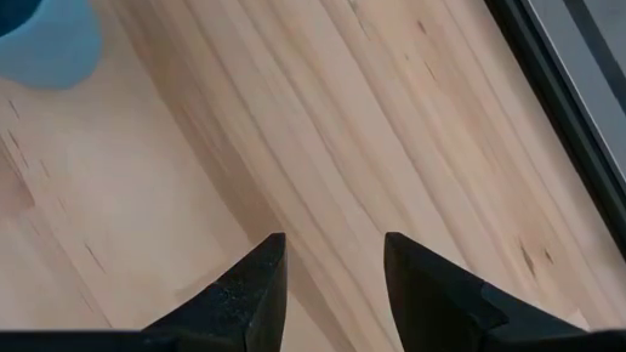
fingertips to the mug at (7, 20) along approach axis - 20.0 cm
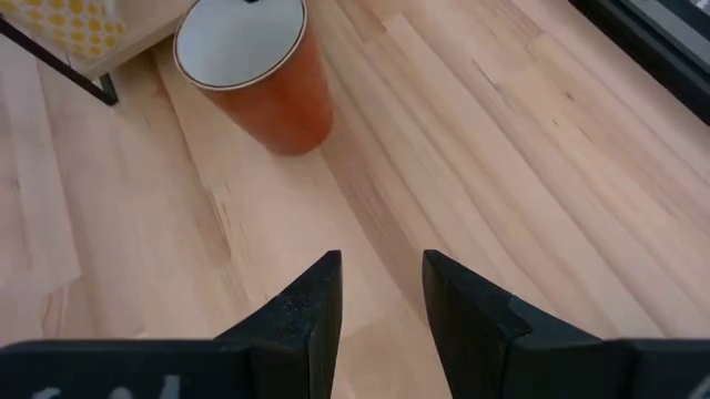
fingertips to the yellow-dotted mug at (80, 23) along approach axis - 25.5 cm
